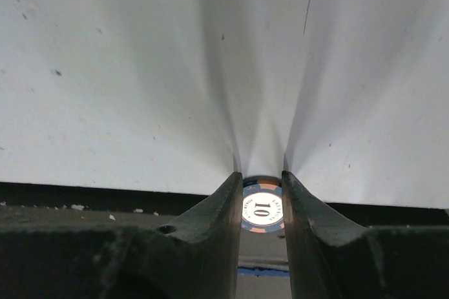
Check the distance from my fingertips to the chip. [centimetres] Reply in plain English. The fingertips are 1.7 cm from the chip.
